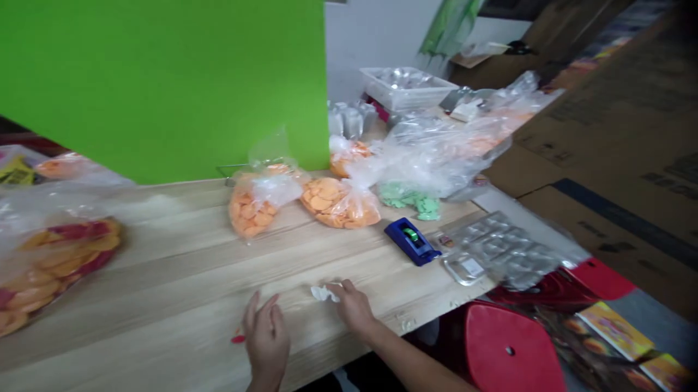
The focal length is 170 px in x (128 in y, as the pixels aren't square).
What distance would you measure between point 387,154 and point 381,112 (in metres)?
0.62

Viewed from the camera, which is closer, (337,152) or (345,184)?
(345,184)

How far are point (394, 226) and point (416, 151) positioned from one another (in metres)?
0.26

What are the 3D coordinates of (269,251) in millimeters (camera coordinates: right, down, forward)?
(-221, 200, 451)

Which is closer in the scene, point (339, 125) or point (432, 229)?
point (432, 229)

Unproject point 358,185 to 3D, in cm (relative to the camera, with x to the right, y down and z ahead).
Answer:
(1.5, -3.6, 50.2)

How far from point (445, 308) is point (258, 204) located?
0.56 meters

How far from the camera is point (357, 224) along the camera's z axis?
489 mm

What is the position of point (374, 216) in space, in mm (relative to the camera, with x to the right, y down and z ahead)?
(63, 83, 502)

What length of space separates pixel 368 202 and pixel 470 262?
32.4 centimetres

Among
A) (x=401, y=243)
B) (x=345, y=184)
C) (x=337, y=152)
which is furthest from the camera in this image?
(x=337, y=152)

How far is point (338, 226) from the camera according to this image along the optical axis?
19.04 inches

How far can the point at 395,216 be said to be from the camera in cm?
55.0

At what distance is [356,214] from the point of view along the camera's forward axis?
1.525 feet

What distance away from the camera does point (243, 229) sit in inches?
17.87

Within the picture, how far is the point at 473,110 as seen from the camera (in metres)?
0.96

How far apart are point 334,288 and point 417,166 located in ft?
1.40

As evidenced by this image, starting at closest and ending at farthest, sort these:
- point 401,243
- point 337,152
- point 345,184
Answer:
point 401,243, point 345,184, point 337,152

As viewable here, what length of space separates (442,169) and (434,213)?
0.19m

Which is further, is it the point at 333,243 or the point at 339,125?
the point at 339,125

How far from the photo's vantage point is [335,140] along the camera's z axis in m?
0.62

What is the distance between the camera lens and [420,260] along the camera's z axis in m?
0.43

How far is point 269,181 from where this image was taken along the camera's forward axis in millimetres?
448
